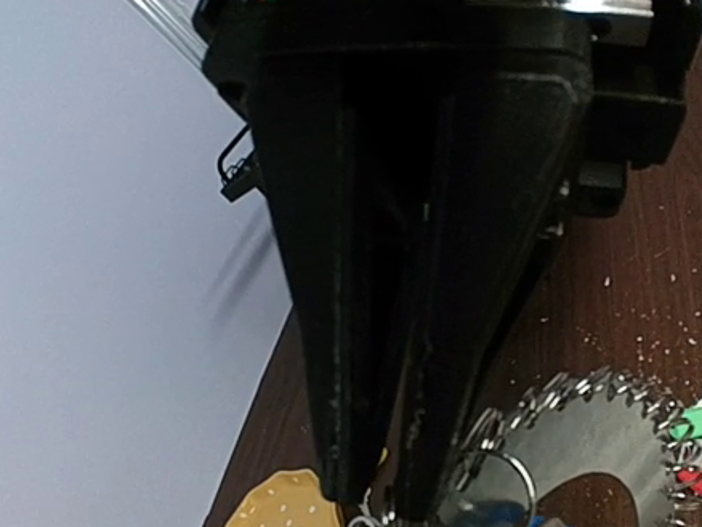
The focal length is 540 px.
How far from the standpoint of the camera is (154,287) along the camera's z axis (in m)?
0.71

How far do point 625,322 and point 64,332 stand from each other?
0.62 m

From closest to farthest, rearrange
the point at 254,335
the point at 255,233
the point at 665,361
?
the point at 665,361 → the point at 254,335 → the point at 255,233

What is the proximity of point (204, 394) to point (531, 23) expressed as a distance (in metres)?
0.71

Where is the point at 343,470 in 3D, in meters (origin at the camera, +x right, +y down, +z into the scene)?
(-0.002, 0.037, 0.091)

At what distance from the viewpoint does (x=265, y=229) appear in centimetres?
89.0

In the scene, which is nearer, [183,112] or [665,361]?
[665,361]

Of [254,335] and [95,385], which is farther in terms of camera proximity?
[254,335]

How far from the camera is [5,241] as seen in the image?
58.0 centimetres

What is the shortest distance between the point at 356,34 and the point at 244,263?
77.0cm

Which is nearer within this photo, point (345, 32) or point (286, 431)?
point (345, 32)

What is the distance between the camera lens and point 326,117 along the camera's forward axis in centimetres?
8.8

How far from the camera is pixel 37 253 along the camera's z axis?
1.991 feet

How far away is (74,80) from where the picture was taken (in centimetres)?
70.8

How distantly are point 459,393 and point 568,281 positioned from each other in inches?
17.43

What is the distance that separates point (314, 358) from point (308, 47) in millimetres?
54

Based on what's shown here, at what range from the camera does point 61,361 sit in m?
0.59

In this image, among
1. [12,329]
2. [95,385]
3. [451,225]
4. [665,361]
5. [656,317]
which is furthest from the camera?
[95,385]

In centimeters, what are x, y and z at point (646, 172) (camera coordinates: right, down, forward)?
(30.6, -9.7, 49.8)

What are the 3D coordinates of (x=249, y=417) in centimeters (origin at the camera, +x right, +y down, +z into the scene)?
(-14.6, 21.7, 73.7)

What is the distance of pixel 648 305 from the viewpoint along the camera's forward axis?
39.7 cm

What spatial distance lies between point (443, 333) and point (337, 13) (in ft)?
0.19

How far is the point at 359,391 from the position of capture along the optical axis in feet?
0.31
